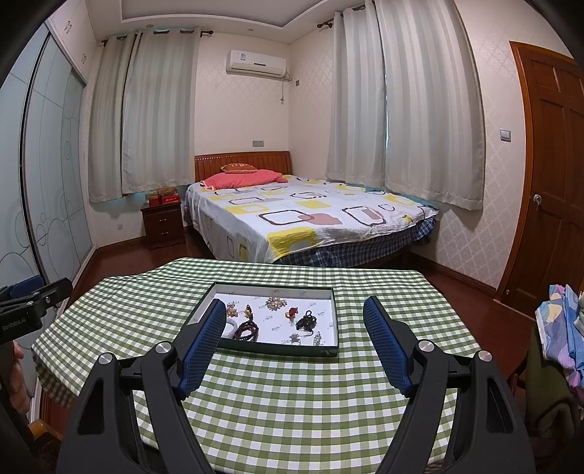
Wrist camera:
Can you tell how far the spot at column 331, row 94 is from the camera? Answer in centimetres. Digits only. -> 217.7
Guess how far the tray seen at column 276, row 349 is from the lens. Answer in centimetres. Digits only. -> 39.4
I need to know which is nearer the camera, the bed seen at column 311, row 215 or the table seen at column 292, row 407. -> table
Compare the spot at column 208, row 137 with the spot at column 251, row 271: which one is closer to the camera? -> spot at column 251, row 271
